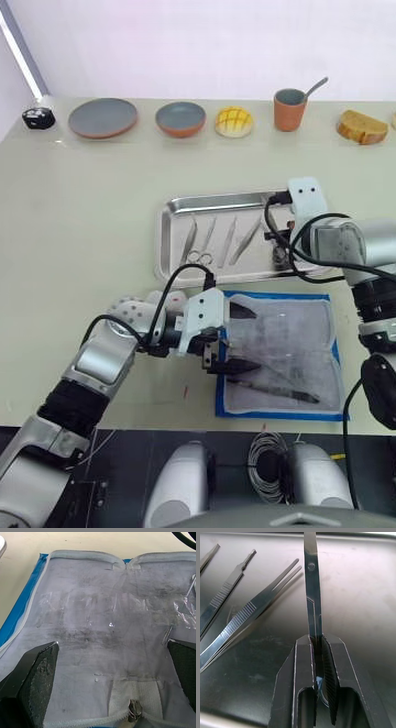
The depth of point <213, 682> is 121 millimetres.
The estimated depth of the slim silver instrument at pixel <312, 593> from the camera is 104 millimetres.
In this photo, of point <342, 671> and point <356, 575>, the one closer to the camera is point <342, 671>.
